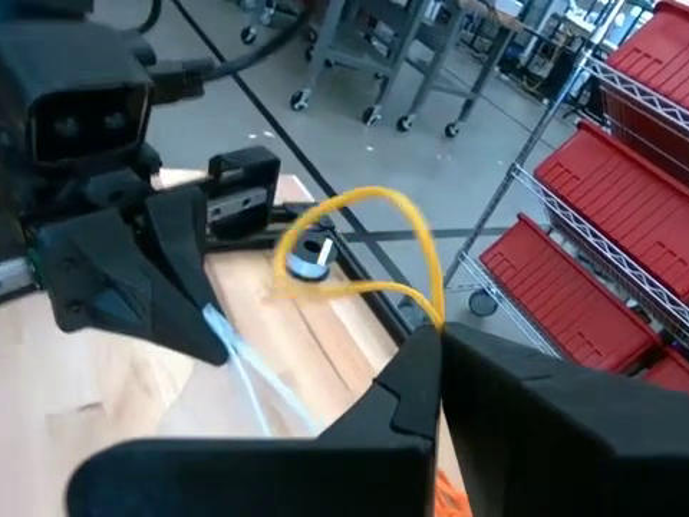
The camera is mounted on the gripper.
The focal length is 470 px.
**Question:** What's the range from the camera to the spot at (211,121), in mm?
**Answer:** 2523

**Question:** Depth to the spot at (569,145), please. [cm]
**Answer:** 126.1

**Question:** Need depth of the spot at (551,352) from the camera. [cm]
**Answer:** 129.8

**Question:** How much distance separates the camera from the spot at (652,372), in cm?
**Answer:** 110.6

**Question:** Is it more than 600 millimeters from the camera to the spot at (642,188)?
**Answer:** Yes

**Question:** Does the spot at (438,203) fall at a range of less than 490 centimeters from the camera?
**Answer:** Yes

